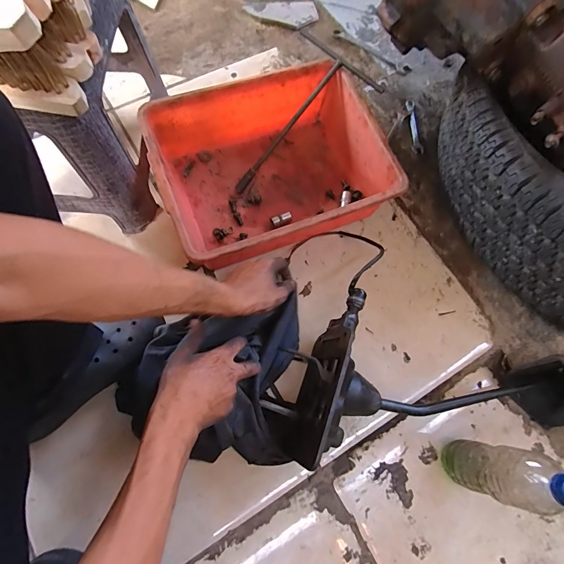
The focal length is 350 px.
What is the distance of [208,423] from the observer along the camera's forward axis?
0.39 metres

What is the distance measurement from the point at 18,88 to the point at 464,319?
0.72m

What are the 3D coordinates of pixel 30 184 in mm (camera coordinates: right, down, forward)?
(-215, -83, 300)

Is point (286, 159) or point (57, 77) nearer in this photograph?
point (57, 77)

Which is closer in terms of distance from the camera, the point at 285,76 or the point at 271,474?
the point at 271,474

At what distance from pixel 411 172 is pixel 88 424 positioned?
737 millimetres

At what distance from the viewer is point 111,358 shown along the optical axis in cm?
52.9

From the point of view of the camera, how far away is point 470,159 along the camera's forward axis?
587mm

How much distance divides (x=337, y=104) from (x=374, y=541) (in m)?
0.78

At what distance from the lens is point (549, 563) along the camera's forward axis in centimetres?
52.6

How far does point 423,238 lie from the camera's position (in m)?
0.69

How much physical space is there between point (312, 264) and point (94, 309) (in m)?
0.42

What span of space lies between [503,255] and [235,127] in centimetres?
54.0

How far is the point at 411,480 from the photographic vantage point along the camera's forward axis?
1.814 ft

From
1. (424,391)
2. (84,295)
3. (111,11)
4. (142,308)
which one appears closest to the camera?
(84,295)

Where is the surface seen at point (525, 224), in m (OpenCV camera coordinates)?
(0.370, -0.087, 0.535)

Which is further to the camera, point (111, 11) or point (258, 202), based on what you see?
point (258, 202)

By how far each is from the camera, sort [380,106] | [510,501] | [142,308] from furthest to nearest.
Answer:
[380,106]
[510,501]
[142,308]

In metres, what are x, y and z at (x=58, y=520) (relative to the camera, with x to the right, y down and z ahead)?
(-0.323, 0.344, 0.509)

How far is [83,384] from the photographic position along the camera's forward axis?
0.50 metres

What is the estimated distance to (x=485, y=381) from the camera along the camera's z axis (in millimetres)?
613

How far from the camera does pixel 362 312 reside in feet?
2.09

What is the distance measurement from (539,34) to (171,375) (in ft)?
2.23
